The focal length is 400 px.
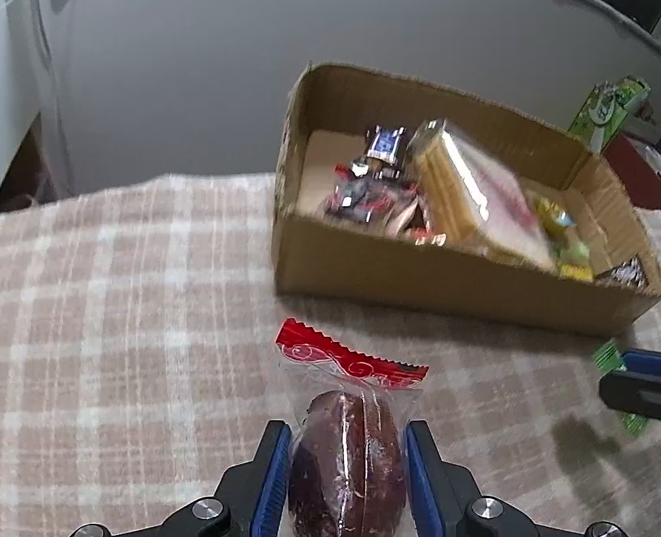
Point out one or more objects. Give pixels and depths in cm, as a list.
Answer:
- checked cloth [60,351]: 17.6 cm

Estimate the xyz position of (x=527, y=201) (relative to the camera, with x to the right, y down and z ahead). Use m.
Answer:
(0.139, -0.052, 0.262)

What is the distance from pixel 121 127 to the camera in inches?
24.09

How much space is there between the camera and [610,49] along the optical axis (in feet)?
2.06

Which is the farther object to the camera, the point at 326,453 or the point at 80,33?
the point at 80,33

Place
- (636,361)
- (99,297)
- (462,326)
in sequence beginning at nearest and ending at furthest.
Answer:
1. (636,361)
2. (99,297)
3. (462,326)

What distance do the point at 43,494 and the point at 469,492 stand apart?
0.18m

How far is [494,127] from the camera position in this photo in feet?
0.99

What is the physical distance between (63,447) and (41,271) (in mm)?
110

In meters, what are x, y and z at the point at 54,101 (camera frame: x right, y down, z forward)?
(-0.458, -0.299, 0.520)

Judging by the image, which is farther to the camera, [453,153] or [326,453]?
[453,153]

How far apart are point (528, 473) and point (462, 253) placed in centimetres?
12.4

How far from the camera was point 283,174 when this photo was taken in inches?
7.37

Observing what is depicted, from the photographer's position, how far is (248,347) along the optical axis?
0.651ft

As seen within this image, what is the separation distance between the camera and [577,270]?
266 mm

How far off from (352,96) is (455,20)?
18.19 inches

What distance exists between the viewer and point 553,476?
0.583 feet

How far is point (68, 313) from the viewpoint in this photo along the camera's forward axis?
0.19 metres
